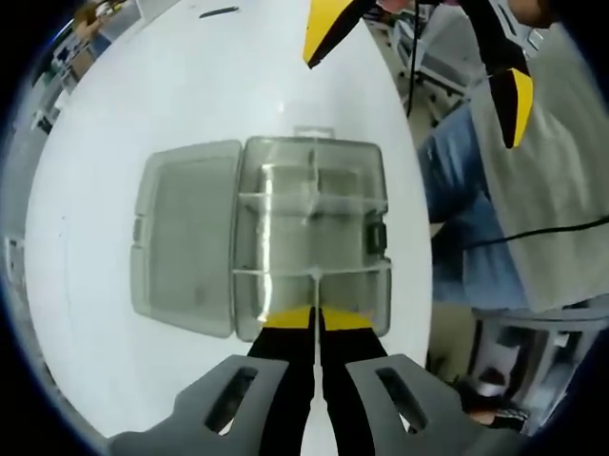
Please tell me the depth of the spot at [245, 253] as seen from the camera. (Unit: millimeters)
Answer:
I'd say 166 mm.
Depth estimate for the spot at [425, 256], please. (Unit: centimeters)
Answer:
The camera is 19.9 cm from the spot at [425, 256].
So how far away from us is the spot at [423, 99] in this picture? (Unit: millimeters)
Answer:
1233 mm, roughly.
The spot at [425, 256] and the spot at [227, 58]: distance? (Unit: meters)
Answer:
About 0.410 m.
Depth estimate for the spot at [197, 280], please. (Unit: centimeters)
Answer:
Its depth is about 15.1 cm.
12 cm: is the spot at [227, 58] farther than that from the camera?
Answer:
Yes
